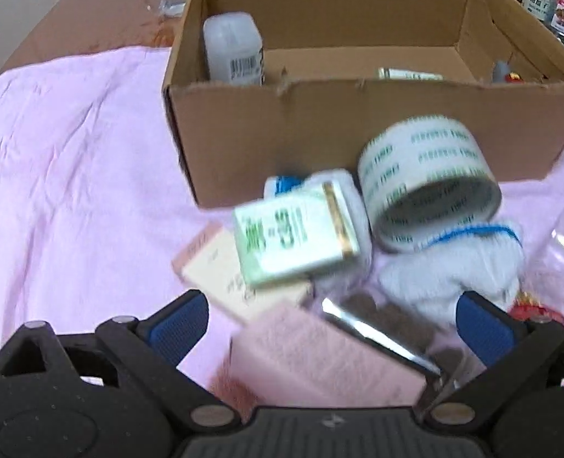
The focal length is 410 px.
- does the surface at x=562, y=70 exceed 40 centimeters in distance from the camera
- Nope.
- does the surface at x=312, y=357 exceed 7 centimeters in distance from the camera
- Yep.
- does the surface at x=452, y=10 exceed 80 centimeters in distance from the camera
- Nope.
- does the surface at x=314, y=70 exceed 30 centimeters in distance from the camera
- Yep.
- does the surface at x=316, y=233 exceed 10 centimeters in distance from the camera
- Yep.
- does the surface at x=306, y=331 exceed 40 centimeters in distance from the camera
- Nope.
